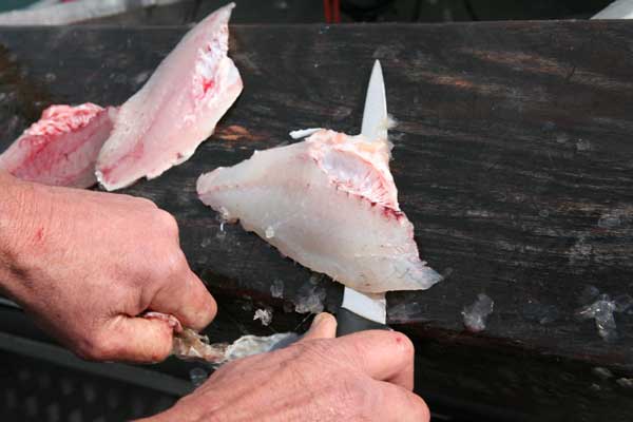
Please report the distance between the lens and the knife located at 356,301.

75.1 cm

Please report the distance between the lens and the spot at 383,133.

83.7 cm

Please report the distance between the lens and the spot at 207,255.

82.7 cm

Please report the distance between the lens and the spot at 398,63.

90.1 cm

Please report the distance between the lens and the spot at 373,141.

82.5 cm

